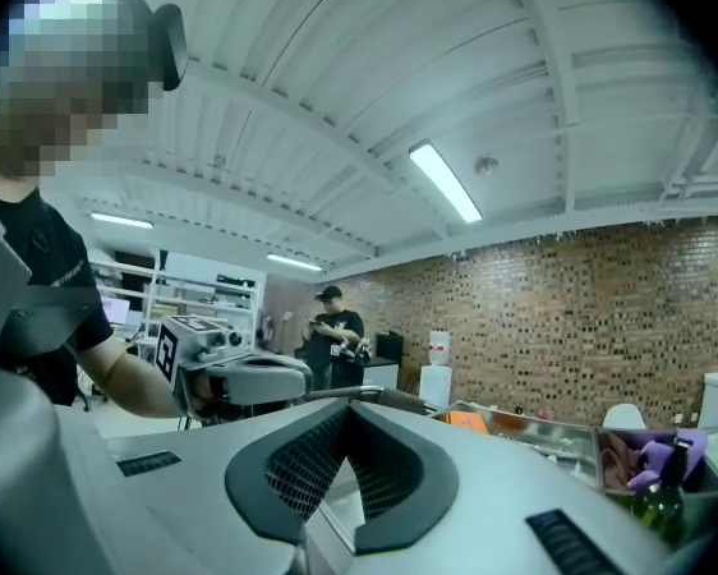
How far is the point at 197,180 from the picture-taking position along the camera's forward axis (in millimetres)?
2529

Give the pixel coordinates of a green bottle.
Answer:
[666, 492]

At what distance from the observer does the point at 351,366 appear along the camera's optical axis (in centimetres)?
162.5

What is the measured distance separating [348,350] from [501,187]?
315.5cm

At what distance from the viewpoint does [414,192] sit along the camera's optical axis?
2.93 m

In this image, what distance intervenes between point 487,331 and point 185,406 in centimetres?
358.8

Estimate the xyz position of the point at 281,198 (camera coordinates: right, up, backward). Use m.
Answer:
(-1.431, 1.711, -3.335)

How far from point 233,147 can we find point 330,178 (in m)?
1.52

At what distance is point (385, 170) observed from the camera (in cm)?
242.4

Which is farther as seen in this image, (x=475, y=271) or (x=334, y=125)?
(x=475, y=271)

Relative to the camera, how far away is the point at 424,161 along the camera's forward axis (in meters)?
1.75

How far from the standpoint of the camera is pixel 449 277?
3502 mm

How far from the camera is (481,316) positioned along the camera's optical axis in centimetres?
296.2

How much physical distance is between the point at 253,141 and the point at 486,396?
16.854ft

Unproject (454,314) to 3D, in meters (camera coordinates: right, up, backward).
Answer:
(1.721, -0.474, -3.297)

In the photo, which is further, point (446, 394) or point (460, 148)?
point (446, 394)

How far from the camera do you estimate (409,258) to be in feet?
13.85
